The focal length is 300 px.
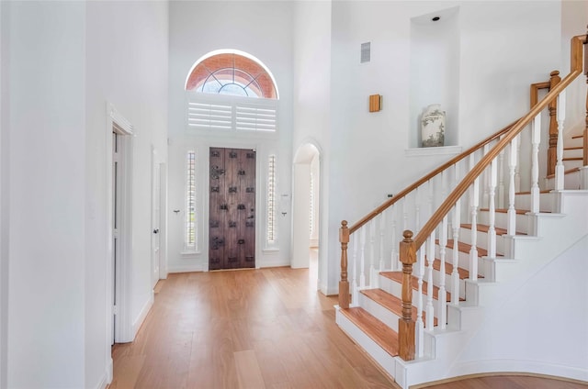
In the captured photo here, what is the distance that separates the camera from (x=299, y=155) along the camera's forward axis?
535cm

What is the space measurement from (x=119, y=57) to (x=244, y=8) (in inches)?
152

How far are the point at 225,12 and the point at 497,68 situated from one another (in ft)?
14.7

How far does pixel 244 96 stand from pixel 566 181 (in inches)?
185

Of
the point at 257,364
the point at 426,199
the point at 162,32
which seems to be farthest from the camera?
the point at 162,32

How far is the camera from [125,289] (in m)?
2.77

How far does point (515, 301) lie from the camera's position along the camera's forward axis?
233 centimetres

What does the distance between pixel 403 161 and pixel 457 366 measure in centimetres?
234

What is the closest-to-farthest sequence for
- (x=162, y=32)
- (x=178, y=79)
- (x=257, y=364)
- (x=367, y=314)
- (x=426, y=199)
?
1. (x=257, y=364)
2. (x=367, y=314)
3. (x=426, y=199)
4. (x=162, y=32)
5. (x=178, y=79)

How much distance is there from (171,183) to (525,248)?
485 cm

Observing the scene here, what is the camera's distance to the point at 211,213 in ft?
17.6

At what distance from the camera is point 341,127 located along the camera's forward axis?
13.6 feet

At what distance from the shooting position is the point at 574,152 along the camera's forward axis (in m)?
3.27

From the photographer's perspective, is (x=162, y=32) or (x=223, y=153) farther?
(x=223, y=153)

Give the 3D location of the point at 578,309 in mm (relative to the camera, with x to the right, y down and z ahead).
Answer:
(2126, 862, 2262)

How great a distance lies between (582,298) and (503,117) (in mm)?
2071

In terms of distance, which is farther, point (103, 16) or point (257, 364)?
point (257, 364)

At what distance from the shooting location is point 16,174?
5.48ft

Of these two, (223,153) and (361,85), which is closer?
(361,85)

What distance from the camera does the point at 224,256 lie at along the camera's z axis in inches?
214

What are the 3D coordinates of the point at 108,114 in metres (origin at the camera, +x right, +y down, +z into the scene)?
(-1.34, -0.58, 2.19)

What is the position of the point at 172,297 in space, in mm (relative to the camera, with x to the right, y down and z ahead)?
(-1607, 1365, 3994)

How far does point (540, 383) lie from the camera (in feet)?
7.36
